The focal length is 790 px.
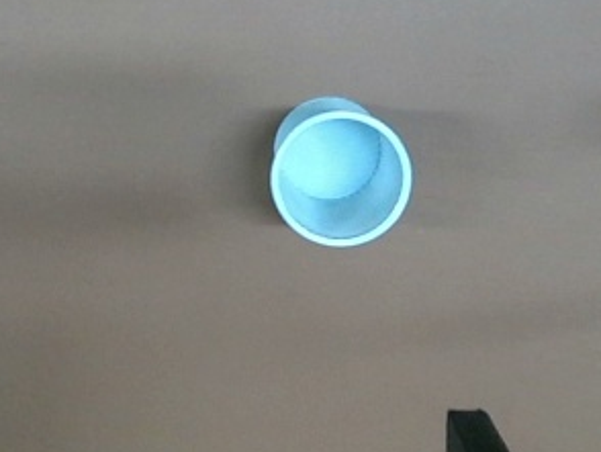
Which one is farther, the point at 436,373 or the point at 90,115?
the point at 436,373

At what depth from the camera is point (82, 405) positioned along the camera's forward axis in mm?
665

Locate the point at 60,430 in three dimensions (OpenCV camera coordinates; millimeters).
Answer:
(-201, 169, 672)

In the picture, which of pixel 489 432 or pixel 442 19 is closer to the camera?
pixel 489 432

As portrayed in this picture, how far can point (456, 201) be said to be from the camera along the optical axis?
0.619m

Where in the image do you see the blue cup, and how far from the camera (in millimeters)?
(342,170), 596 millimeters

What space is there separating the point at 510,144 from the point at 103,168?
31.1 cm

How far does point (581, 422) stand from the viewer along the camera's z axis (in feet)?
2.246

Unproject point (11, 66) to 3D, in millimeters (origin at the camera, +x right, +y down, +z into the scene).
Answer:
(-216, -119, 573)

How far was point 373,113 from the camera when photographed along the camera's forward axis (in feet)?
1.952

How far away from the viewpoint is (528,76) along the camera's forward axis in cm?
59.0

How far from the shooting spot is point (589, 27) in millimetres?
580

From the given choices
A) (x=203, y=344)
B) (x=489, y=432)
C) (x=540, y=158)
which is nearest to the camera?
(x=489, y=432)

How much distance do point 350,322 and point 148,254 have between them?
6.70 inches

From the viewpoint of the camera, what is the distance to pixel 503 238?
631 millimetres

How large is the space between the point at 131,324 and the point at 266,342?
0.359 ft

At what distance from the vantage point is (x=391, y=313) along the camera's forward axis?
0.648m

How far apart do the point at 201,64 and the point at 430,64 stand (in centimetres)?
17.0
